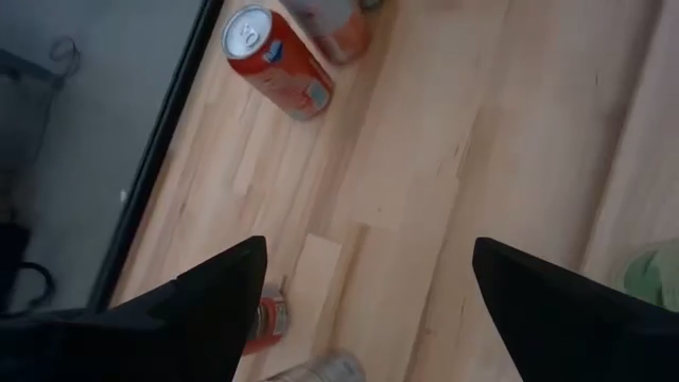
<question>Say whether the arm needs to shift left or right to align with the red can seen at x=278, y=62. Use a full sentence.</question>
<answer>To line up with the red can seen at x=278, y=62, the gripper must shift left.</answer>
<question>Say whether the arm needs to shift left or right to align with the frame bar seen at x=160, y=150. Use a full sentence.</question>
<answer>To line up with the frame bar seen at x=160, y=150, the gripper must shift left.</answer>
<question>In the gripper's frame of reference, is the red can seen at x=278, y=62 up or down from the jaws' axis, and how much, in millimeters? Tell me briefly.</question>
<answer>Go 62 millimeters up.</answer>
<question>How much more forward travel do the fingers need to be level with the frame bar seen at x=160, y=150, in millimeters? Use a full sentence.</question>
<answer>Along the tool axis, the frame bar seen at x=160, y=150 sits beyond the tool tip by 363 millimeters.</answer>
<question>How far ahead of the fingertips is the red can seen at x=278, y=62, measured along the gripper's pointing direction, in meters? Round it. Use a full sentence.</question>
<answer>Ignoring sideways offset, the red can seen at x=278, y=62 is ahead of the fingertips along the gripper's pointing direction by 0.22 meters.</answer>
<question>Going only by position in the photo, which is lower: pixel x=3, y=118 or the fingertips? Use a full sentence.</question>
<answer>In the photo, the fingertips appear lower than pixel x=3, y=118.</answer>
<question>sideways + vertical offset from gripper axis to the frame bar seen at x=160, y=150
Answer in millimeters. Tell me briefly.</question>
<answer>Shift 260 millimeters left and 48 millimeters down.</answer>
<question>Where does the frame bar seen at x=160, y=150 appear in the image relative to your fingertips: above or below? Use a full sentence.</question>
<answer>In the image, the frame bar seen at x=160, y=150 is above the fingertips.</answer>
